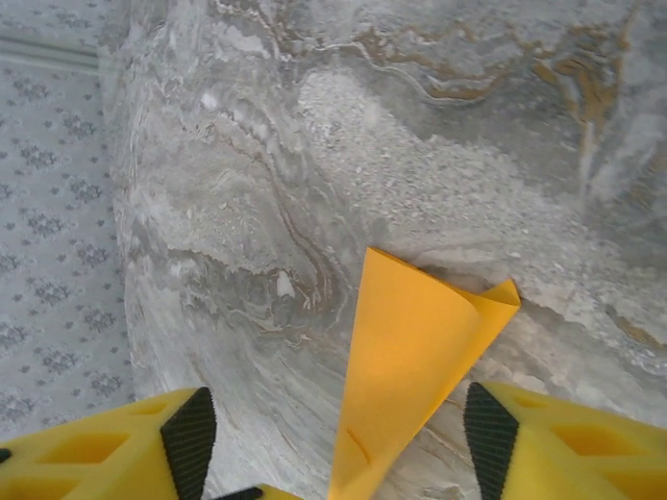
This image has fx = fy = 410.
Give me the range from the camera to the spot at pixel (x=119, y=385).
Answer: Looks like 28.7 inches.
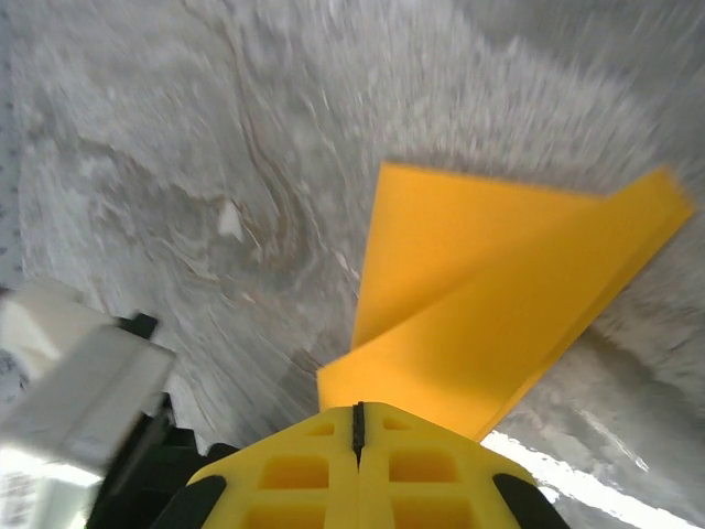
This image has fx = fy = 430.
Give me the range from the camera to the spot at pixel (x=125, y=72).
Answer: Looks like 11.2 inches.
